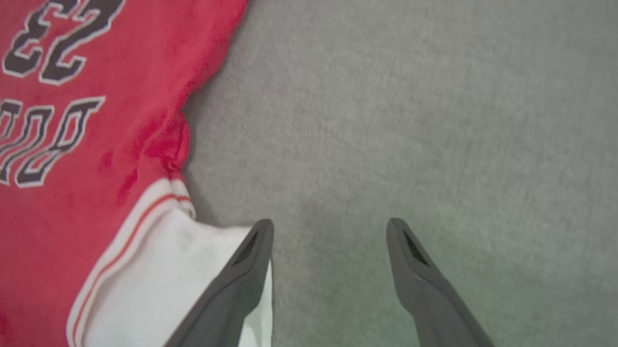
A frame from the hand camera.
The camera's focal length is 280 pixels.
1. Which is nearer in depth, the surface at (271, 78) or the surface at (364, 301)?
the surface at (364, 301)
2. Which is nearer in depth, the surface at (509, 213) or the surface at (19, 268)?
the surface at (509, 213)
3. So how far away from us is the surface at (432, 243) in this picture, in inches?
Roughly 4.9 inches from the viewpoint.
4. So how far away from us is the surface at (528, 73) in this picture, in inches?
Roughly 5.5 inches.
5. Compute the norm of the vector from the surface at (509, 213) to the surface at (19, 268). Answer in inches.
About 10.7 inches, straight-line.
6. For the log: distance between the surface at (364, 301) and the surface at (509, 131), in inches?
I'd say 4.3 inches.
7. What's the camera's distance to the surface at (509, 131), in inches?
5.2 inches from the camera.
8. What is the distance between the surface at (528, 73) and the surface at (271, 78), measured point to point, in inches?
About 5.5 inches, straight-line.
